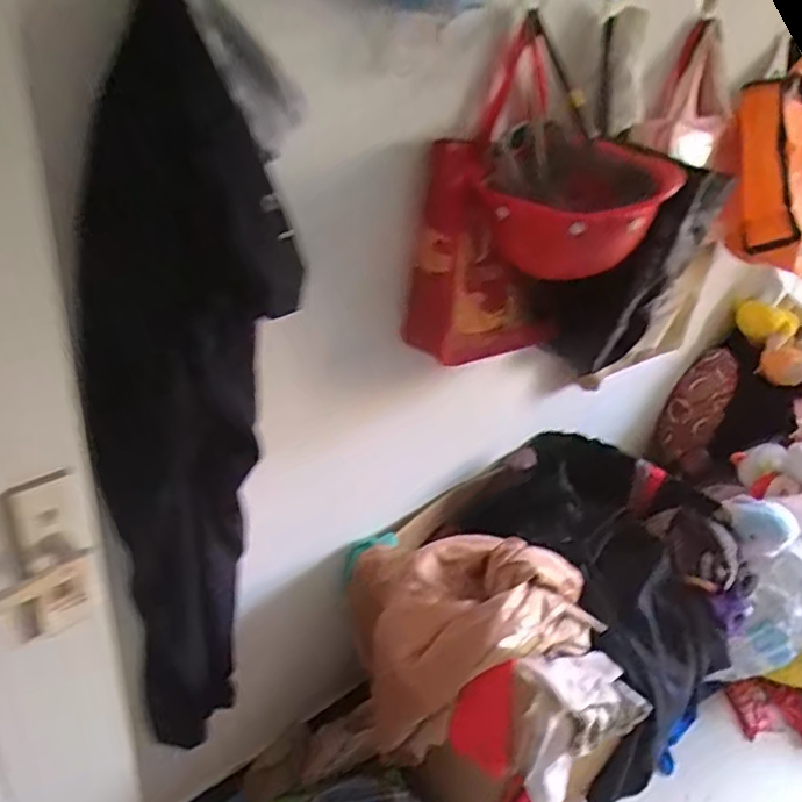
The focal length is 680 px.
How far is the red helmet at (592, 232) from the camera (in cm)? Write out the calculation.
Opposite edges: (491, 234), (686, 177)
Actual size ≈ 26.1 cm
Size in the image = √((686 − 491)² + (234 − 177)²) = 203 px
Depth = focal length × actual size ÷ size in the image = 680 × 26.1 ÷ 203 = 87.4 cm
